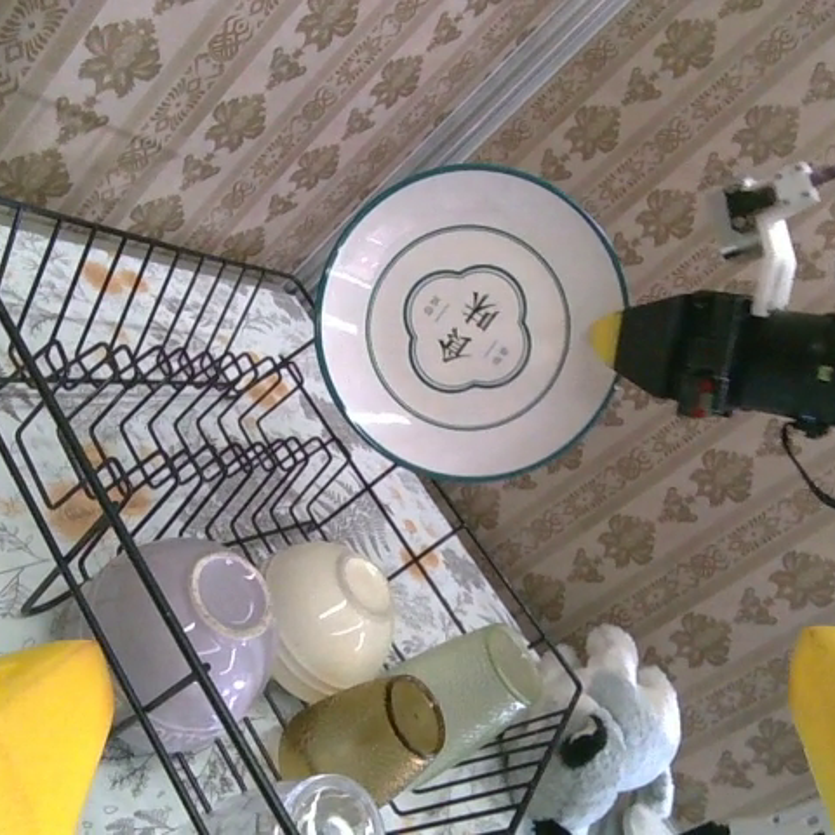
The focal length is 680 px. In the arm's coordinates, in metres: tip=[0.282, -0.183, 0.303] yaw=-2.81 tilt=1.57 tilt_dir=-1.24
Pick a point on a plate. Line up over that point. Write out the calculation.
Plate: at (474, 320)
Where the gripper would land: below the image
Error right in the image: about 0.065 m
Error up in the image: about 0.360 m
Image right, in the arm's axes = (cos(yaw), sin(yaw)) = (cos(-2.81), sin(-2.81)) = (-0.946, -0.326)
Image up, in the arm's axes = (-sin(yaw), cos(yaw)) = (0.326, -0.946)
Move = error right * image right + error up * image up = 0.065 * (-0.946, -0.326) + 0.360 * (0.326, -0.946) = (0.056, -0.362) m
Target = tip + move = (0.282, -0.183) + (0.056, -0.362) = (0.338, -0.545) m
Distance to move = sqrt(0.056^2 + (-0.362)^2) = 0.366 m
Lined up before the move (within 0.02 m)? 0.366 >= 0.02, so no
